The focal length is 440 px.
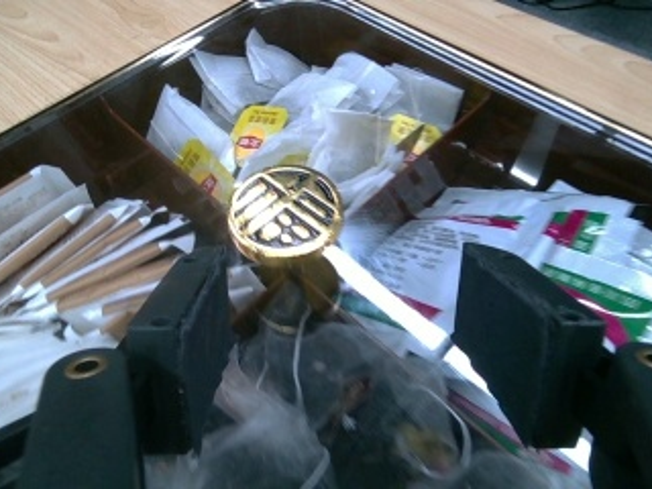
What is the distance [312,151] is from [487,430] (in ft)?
0.388

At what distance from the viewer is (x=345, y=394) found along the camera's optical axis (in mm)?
124

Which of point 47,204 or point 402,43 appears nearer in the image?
point 47,204

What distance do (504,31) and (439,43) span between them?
14.3cm

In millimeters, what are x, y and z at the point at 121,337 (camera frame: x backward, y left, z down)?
(-134, 63, 29)

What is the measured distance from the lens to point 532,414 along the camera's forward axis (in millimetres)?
76

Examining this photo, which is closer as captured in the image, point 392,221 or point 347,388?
point 347,388

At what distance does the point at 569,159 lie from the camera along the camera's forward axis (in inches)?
7.56

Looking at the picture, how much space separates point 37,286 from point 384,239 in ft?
0.454

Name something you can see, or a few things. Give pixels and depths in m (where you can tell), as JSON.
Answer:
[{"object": "clear lid", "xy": [62, 123]}, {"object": "gold knob", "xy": [284, 214], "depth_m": 0.139}]

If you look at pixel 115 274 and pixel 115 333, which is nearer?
pixel 115 333

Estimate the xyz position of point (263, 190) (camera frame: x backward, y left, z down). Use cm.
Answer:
(-14.3, 2.0, -1.8)

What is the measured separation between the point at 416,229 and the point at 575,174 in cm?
7.2

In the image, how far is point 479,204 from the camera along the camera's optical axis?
0.189 meters

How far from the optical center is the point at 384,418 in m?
0.120

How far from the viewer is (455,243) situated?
0.171 metres

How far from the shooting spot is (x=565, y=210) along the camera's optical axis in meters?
0.162

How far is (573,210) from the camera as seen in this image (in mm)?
173
